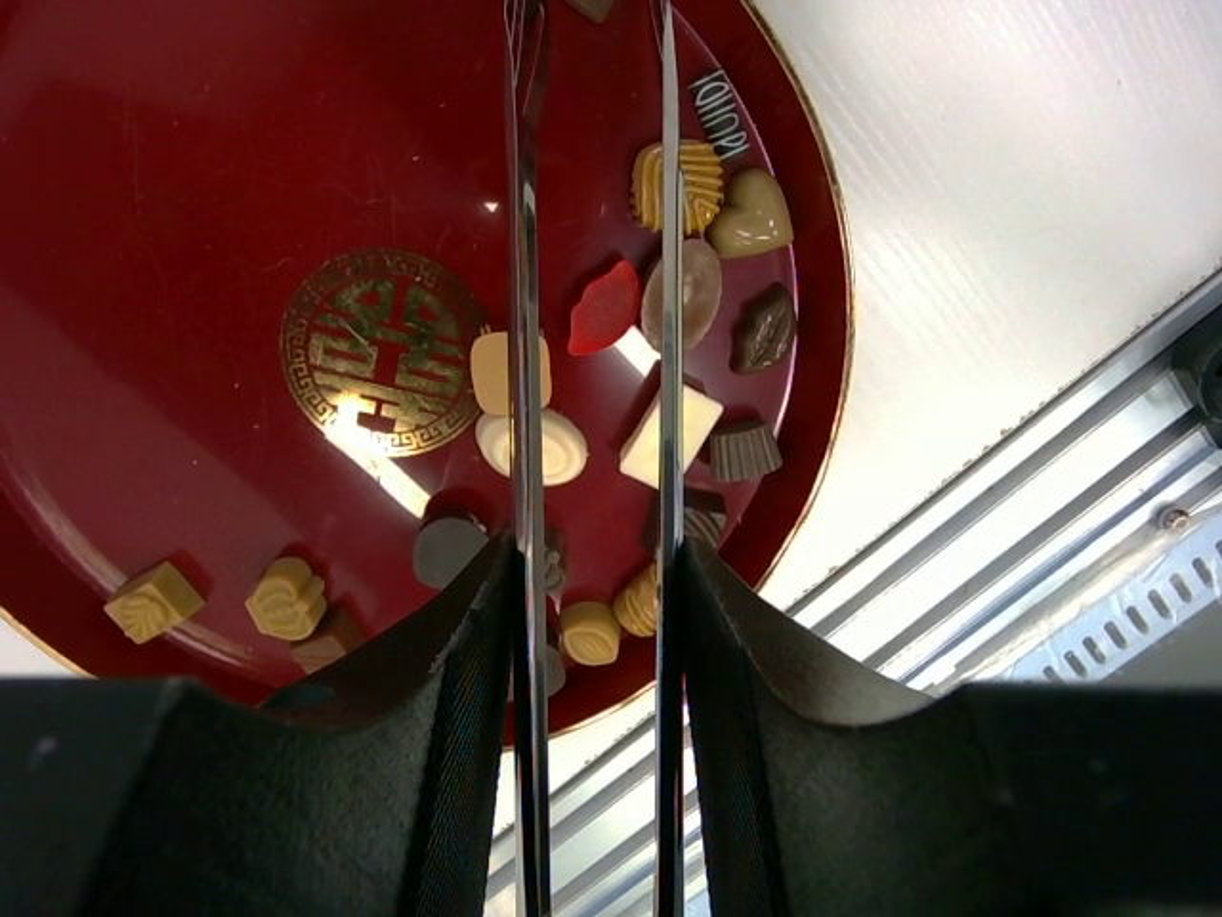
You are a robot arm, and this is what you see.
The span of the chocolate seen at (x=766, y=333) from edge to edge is 0.8 in.
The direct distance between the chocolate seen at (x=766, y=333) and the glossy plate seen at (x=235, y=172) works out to 6.9 in.
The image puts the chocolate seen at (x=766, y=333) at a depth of 9.8 in.
